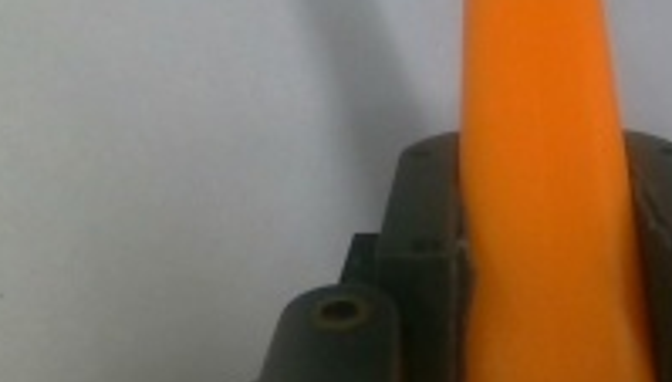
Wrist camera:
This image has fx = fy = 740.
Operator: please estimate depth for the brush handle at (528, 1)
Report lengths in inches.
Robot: 3.6 in
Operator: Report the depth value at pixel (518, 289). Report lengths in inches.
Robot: 3.1 in
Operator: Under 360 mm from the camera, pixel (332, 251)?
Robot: yep
